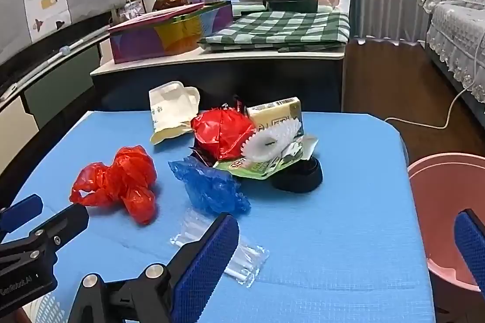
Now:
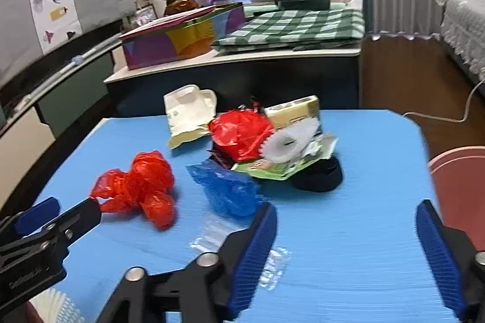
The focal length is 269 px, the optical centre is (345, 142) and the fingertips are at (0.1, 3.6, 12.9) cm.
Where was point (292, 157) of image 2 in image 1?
[272, 157]
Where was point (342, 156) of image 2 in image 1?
[322, 158]
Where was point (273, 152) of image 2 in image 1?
[254, 152]
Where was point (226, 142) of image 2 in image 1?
[208, 140]
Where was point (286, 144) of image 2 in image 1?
[267, 144]
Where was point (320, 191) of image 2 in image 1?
[298, 192]
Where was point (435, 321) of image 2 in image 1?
[411, 322]
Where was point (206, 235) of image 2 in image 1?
[186, 231]
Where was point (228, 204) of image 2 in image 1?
[208, 202]
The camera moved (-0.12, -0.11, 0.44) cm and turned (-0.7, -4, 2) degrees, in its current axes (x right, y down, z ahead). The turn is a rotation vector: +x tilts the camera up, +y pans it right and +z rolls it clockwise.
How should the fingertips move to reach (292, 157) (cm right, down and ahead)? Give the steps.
Same point in image 1: (272, 157)
Lens distortion: small
Corrected for the turn = (272, 157) rotated by (0.7, 4, -2) degrees = (292, 156)
Parallax in y = 156 - 157 = -1 px, too small to triangulate
Depth by eye ~ 28.5 cm
Right of the camera = (x - centre x) * depth / focal length = (292 - 345) * 28.5 / 269 = -5.6 cm
Down from the camera = (y - centre y) * depth / focal length = (157 - 142) * 28.5 / 269 = 1.6 cm
From the fingertips = (right, down, depth) - fingertips = (-5.6, 1.6, 28.5) - (0.1, 3.6, 12.9) = (-5.7, -2.0, 15.6) cm
Would the fingertips close on that exact spot? no
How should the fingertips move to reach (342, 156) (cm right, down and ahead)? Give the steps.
Same point in image 1: (322, 158)
Lens distortion: small
Corrected for the turn = (322, 158) rotated by (0.7, 4, -2) degrees = (341, 155)
Parallax in x = 341 - 342 = -1 px, too small to triangulate
Depth by eye ~ 34.9 cm
Right of the camera = (x - centre x) * depth / focal length = (342 - 345) * 34.9 / 269 = -0.4 cm
Down from the camera = (y - centre y) * depth / focal length = (156 - 142) * 34.9 / 269 = 1.8 cm
From the fingertips = (right, down, depth) - fingertips = (-0.4, 1.8, 34.9) - (0.1, 3.6, 12.9) = (-0.5, -1.8, 22.0) cm
Would the fingertips close on that exact spot? no
